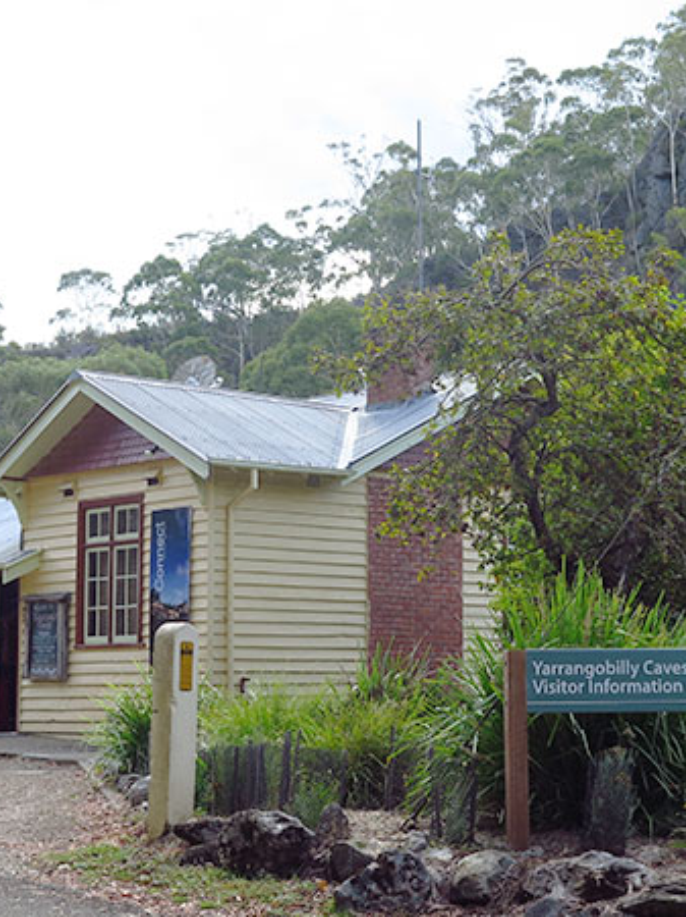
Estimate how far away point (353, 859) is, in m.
8.469
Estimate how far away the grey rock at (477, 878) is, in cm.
778.5
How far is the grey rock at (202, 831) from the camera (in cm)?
957.0
